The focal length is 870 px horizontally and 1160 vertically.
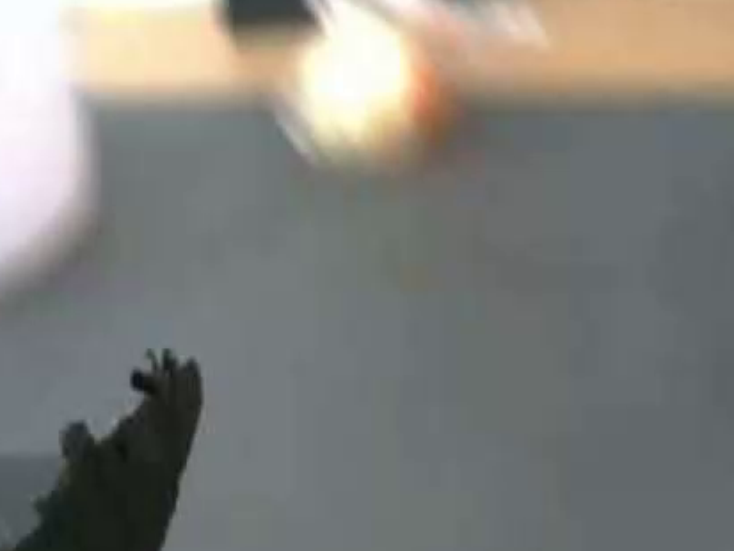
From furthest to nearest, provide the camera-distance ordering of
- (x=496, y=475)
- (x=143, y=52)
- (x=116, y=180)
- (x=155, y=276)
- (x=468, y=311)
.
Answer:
1. (x=143, y=52)
2. (x=116, y=180)
3. (x=155, y=276)
4. (x=468, y=311)
5. (x=496, y=475)

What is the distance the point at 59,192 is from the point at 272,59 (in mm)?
279

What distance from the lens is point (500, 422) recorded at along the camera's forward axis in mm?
316

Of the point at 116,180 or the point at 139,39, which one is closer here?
the point at 116,180

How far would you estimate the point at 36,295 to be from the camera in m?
0.46

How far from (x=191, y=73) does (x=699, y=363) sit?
0.50 meters

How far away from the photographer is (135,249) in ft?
1.57

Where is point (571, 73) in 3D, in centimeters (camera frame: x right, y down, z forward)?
(13.7, -10.1, 58.2)

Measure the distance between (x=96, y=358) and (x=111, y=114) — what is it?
0.28 m

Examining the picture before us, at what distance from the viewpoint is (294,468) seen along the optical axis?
0.32 metres

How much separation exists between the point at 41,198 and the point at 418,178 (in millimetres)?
191

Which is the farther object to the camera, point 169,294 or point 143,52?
point 143,52

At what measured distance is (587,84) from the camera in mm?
559

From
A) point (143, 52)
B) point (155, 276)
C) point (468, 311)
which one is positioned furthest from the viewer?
point (143, 52)

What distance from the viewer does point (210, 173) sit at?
546 millimetres

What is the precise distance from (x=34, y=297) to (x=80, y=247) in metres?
0.04

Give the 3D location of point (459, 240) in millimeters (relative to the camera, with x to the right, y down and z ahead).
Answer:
(45, -12, 426)

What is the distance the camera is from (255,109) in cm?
62.0

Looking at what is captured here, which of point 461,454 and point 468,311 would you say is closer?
point 461,454

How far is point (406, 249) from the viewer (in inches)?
16.88

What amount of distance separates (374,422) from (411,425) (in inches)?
0.60

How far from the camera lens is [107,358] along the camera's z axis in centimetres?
40.0

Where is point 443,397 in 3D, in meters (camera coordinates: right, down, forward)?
(0.029, 0.036, 0.334)
